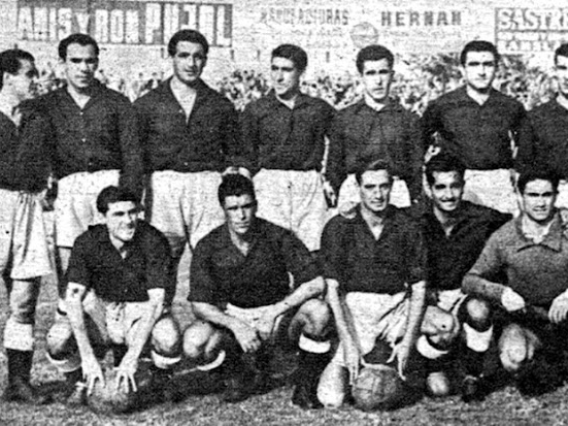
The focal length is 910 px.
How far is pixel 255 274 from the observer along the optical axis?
401cm

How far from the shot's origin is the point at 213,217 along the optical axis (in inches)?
178

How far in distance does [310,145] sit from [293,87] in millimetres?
315

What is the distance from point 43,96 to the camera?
4291 millimetres

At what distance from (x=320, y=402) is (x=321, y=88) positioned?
2080 mm

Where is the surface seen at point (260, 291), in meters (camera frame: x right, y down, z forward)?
(-0.10, 0.35, 4.03)

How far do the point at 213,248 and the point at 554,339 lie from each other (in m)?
1.53

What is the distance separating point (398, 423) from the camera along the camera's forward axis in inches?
142

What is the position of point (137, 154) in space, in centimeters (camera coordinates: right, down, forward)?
(-68, -27, 426)

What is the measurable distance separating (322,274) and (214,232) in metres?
0.51

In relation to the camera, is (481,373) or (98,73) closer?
(481,373)

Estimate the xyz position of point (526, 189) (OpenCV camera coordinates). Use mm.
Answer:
(1051, -103, 3956)

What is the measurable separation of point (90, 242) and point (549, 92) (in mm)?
3000

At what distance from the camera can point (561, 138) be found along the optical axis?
447 cm

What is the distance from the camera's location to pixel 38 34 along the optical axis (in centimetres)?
486

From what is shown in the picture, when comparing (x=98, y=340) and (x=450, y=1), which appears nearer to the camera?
(x=98, y=340)

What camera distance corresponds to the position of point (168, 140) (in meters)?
4.46

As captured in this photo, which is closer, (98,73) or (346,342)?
(346,342)

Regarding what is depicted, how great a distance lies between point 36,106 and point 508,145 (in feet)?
7.44

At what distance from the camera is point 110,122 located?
14.1 ft

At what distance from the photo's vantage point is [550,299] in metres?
3.98
